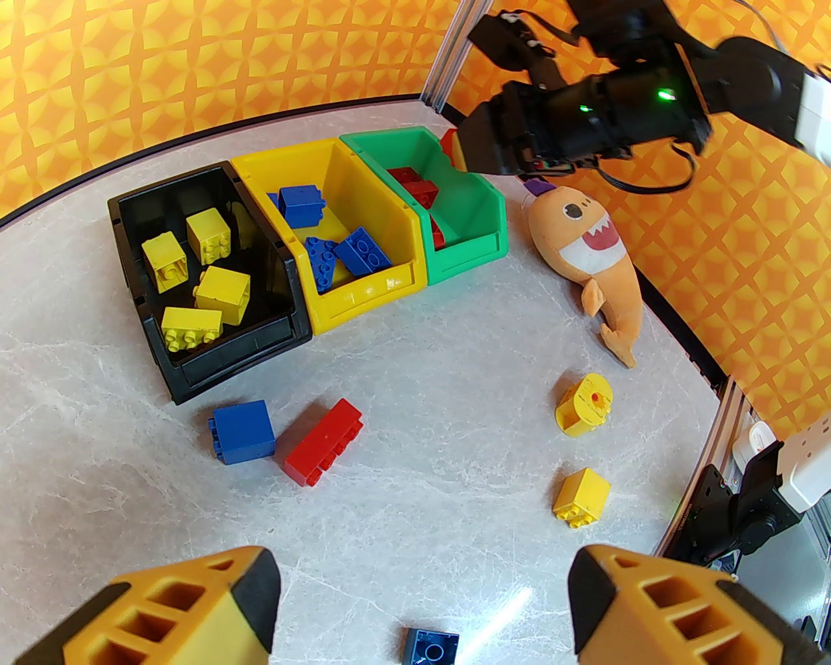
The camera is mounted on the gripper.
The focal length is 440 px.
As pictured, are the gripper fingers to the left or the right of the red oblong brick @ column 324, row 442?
right

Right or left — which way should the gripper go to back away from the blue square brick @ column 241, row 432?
right

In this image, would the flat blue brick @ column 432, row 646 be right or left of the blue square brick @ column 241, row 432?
right

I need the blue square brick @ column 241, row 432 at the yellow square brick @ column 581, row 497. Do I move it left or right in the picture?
right

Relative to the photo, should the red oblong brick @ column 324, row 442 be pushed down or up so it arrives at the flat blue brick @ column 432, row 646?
down

